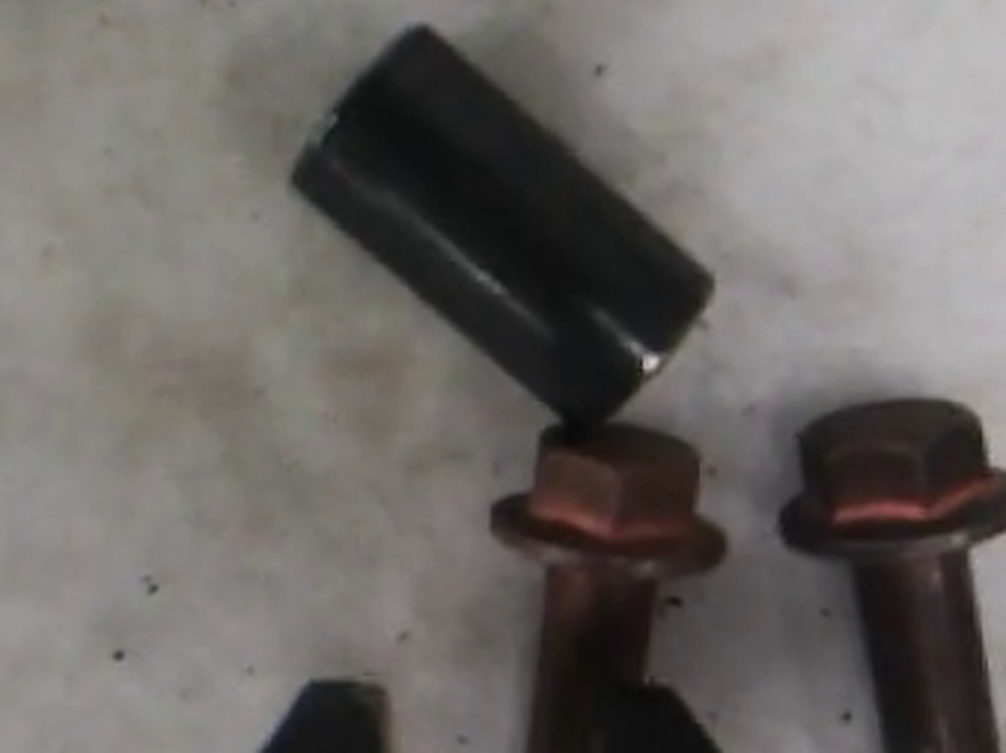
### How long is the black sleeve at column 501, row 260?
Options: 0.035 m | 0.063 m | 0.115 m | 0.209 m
0.035 m

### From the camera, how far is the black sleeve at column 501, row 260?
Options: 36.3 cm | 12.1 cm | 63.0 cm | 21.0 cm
12.1 cm

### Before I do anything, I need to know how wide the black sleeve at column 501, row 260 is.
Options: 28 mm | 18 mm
18 mm

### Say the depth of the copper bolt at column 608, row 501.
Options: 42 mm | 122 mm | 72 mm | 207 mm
122 mm

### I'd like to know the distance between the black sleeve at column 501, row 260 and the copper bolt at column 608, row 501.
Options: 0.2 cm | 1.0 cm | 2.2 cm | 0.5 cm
2.2 cm

